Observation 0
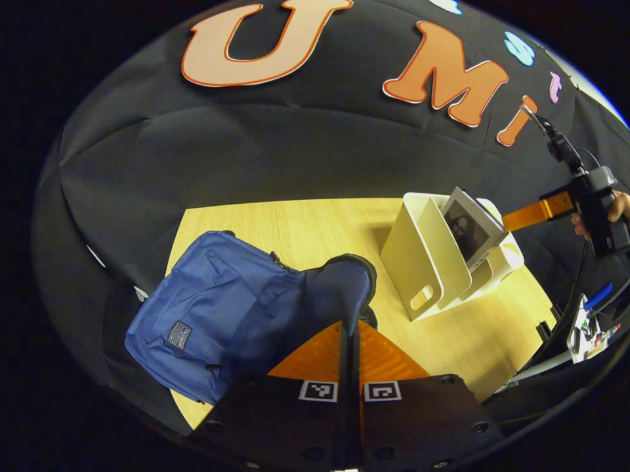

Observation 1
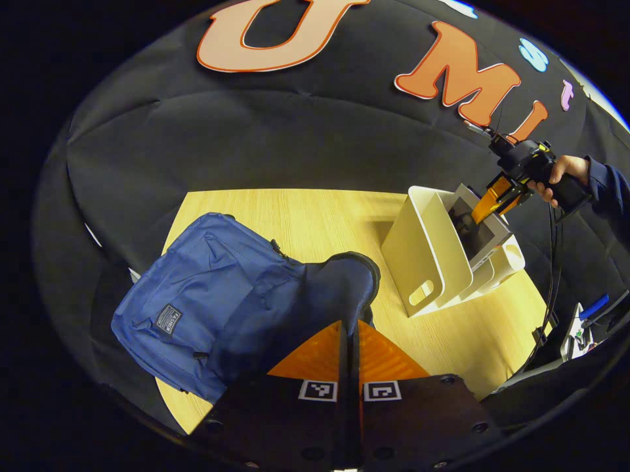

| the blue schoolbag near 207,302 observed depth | 11.0 inches. |
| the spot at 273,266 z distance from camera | 13.7 inches. |
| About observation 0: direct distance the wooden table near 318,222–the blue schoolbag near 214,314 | 16.1 inches. |
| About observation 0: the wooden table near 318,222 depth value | 23.9 inches. |
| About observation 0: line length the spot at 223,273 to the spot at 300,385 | 12.2 inches. |
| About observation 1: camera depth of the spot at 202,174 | 20.5 inches. |
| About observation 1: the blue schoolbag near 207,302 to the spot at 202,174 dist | 16.8 inches. |
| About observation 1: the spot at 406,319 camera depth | 15.2 inches. |
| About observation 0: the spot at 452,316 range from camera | 15.7 inches. |
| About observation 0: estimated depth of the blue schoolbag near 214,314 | 11.3 inches. |
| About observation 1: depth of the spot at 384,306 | 16.0 inches. |
